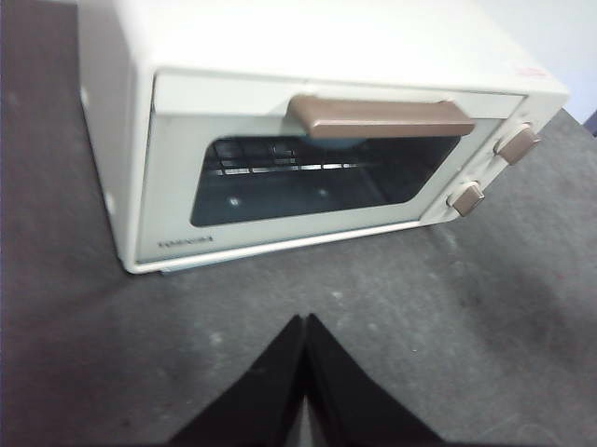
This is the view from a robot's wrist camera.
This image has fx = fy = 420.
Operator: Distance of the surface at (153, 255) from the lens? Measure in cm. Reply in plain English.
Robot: 32.1 cm, roughly.
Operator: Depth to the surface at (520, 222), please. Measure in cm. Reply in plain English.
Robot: Its depth is about 62.0 cm.
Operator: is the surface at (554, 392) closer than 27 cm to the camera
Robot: no
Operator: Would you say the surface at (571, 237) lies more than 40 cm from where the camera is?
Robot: yes
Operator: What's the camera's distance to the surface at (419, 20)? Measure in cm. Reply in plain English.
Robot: About 35.1 cm.
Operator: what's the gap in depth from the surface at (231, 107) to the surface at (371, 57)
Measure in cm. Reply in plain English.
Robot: 4.2 cm more distance.
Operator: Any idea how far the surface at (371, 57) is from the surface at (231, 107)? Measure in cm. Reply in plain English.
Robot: Approximately 10.3 cm.
